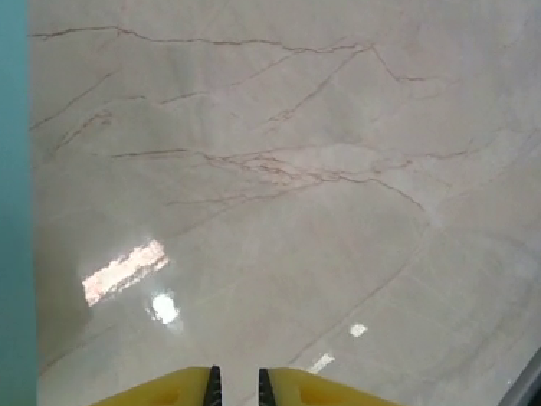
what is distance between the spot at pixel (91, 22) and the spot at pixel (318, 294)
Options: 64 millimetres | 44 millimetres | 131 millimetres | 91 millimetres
91 millimetres
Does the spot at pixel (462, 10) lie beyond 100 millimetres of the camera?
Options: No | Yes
Yes
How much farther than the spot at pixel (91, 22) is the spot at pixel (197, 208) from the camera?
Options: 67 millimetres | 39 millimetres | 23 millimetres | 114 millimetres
23 millimetres
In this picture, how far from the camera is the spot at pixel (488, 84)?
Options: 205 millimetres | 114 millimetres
205 millimetres
